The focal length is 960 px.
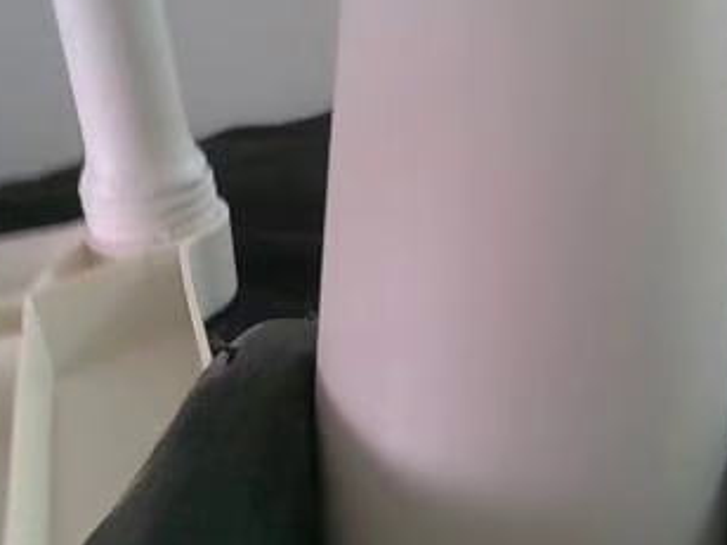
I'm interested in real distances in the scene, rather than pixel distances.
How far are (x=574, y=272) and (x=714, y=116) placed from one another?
0.054 feet

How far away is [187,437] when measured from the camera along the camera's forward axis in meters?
0.069

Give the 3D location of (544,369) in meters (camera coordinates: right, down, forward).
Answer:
(0.013, 0.007, 0.066)

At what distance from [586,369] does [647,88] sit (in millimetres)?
20

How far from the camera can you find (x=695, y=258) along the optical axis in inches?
2.69

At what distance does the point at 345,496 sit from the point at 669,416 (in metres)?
0.024

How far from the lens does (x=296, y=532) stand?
6.8 centimetres

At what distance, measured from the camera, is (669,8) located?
6.7 cm

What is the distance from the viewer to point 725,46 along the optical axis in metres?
0.070

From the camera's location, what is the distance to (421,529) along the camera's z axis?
0.068m

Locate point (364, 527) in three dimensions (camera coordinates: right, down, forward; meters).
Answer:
(0.000, 0.019, 0.070)

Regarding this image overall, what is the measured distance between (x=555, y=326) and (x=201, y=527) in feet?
0.089

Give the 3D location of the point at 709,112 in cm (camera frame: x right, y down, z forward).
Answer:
(2.5, -1.2, 6.9)

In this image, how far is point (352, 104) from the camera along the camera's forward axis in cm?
7.5

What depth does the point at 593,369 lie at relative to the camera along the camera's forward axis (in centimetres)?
6.6

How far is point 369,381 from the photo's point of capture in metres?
0.071
